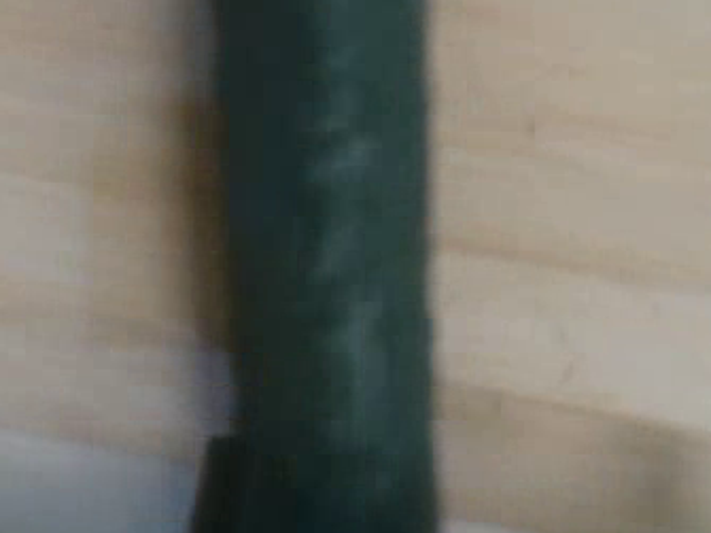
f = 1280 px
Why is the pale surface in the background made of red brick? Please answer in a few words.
It is not brick; it looks like wood.
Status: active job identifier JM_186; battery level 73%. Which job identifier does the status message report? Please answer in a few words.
JM_186
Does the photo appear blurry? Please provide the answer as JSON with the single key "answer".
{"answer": "yes"}
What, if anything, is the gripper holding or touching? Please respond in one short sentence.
It is unclear whether the gripper is touching anything, as the view is blurred and dominated by a long dark green object.
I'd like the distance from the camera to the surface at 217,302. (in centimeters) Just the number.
24.4
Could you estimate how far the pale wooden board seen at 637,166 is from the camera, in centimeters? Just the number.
24.7
